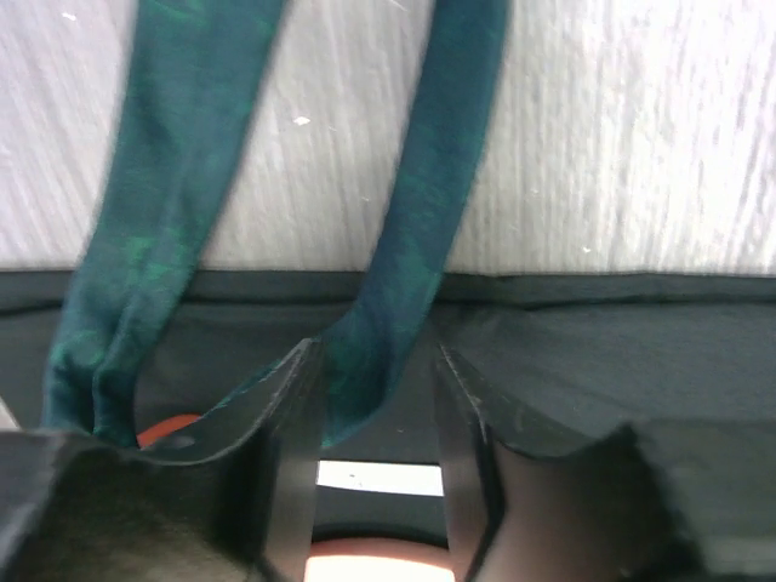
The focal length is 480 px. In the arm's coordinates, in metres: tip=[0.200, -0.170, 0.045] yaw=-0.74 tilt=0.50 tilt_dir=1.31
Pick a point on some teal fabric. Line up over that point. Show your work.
Teal fabric: at (200, 53)
Spot straight below the gripper: (378, 351)
Error right in the picture ≈ -0.064 m
Error up in the picture ≈ 0.085 m
Picture right, in the arm's axes = (cos(yaw), sin(yaw)) = (cos(-0.74), sin(-0.74)) = (0.738, -0.674)
Picture up, in the arm's axes = (-sin(yaw), cos(yaw)) = (0.674, 0.738)
Move = error right × picture right + error up × picture up = -0.064 × (0.738, -0.674) + 0.085 × (0.674, 0.738) = (0.010, 0.106) m
Target = tip + move = (0.200, -0.170) + (0.010, 0.106) = (0.210, -0.064) m
Length of the move = √(0.010² + 0.106²) = 0.106 m
Lined up already (within 0.02 m)? 0.106 ≥ 0.02, so no
